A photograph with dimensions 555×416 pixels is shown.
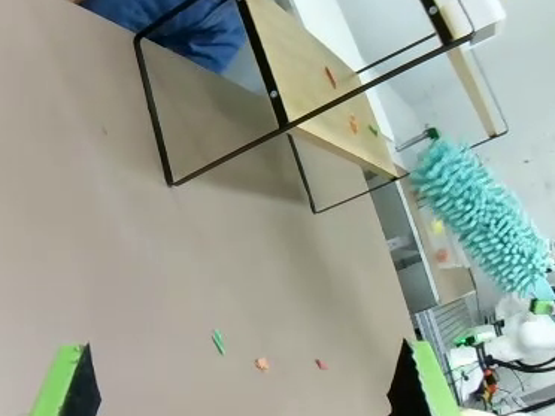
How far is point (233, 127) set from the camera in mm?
842

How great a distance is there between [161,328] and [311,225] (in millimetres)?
508

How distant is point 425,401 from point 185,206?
547mm

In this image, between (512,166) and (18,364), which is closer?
(18,364)

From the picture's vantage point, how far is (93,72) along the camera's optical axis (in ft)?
1.883

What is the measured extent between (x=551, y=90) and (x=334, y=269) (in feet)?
12.352

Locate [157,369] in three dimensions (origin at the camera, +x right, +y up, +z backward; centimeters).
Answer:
(-11.1, -15.2, -48.2)

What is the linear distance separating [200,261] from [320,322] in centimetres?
31.2

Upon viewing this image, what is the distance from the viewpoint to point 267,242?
802 mm

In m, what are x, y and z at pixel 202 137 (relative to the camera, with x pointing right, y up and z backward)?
(-0.104, 0.098, -0.739)

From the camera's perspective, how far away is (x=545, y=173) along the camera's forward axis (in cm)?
387.9

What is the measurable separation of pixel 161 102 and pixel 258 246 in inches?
9.72

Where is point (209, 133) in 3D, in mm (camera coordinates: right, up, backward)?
(-96, 107, -762)

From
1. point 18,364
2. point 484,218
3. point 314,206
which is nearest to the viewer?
point 18,364

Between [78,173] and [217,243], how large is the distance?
0.749 feet

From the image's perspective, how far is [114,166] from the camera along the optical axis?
545mm

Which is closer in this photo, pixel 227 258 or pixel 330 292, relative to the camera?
pixel 227 258

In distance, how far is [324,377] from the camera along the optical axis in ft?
2.595

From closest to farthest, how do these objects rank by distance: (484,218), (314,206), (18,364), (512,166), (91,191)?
(18,364), (91,191), (484,218), (314,206), (512,166)

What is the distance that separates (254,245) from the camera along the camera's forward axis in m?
0.761

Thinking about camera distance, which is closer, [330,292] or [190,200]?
[190,200]

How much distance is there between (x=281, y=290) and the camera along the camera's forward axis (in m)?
0.780

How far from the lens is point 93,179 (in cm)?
50.6
